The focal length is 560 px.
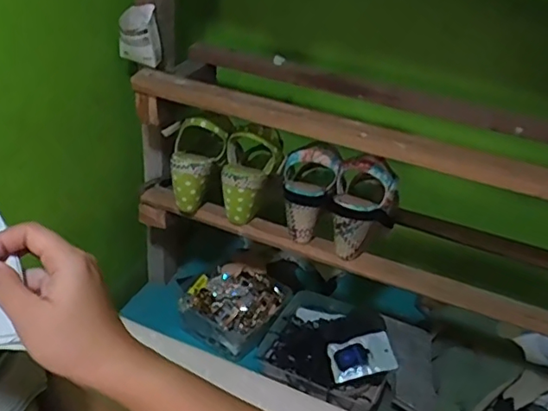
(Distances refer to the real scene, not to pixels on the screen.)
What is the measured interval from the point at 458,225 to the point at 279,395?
16.58 inches

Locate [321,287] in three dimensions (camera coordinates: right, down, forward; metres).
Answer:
(0.099, 0.172, 1.170)

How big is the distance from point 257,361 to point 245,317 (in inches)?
4.38

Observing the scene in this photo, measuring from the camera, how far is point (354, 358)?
0.871 m

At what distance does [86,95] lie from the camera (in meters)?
0.881

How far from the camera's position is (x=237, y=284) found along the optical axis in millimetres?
993

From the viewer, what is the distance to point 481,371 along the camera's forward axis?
3.001ft

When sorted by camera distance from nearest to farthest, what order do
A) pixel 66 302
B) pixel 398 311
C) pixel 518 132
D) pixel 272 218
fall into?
pixel 66 302, pixel 518 132, pixel 272 218, pixel 398 311

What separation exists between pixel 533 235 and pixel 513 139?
21.0 cm

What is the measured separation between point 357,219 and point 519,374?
410 millimetres

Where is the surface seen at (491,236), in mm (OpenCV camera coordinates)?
(356, 50, 911)

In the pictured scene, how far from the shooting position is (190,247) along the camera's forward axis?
1143 millimetres

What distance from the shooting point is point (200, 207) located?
0.856 metres

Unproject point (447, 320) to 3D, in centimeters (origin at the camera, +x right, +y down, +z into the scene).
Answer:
(31.2, 20.8, 100.2)

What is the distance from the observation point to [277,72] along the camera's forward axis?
2.964ft

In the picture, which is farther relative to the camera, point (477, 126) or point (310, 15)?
point (310, 15)

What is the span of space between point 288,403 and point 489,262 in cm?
51.5

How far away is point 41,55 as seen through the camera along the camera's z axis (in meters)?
0.746

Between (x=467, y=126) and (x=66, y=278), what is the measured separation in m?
0.677

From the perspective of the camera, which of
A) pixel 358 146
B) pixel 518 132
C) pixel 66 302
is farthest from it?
pixel 518 132

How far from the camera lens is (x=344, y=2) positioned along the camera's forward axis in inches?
39.90

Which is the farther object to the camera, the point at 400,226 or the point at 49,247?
the point at 400,226
